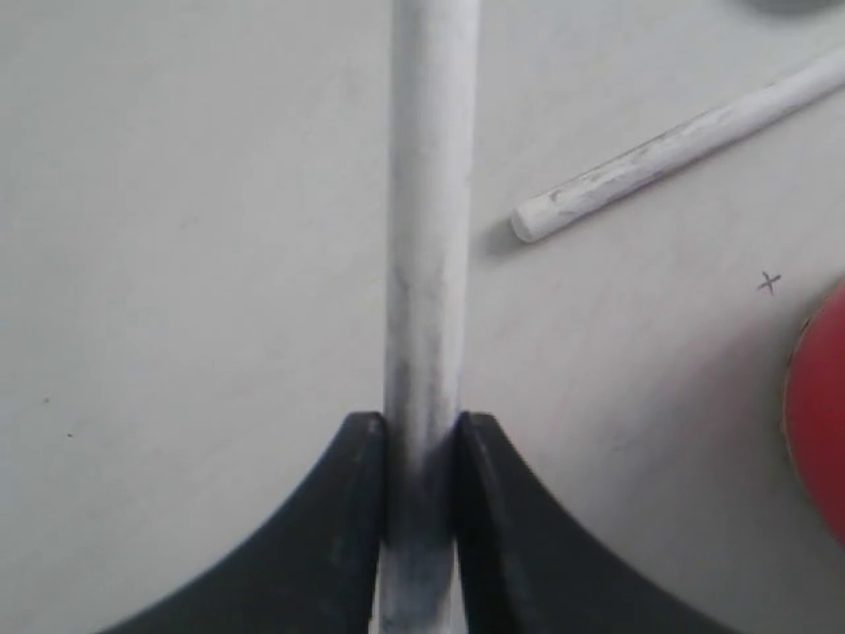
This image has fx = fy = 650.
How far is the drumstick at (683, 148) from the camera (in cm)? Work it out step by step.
Physical size: about 1.4 cm
Edges: (674, 129), (690, 162)
Size in the image = sqrt((690 - 674)^2 + (162 - 129)^2) = 37 px
Distance from the camera = focal length * physical size / size in the image = 650 * 1.4 / 37 = 24.6 cm
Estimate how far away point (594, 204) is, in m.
0.24
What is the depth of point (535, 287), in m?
0.25
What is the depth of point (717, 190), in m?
0.25
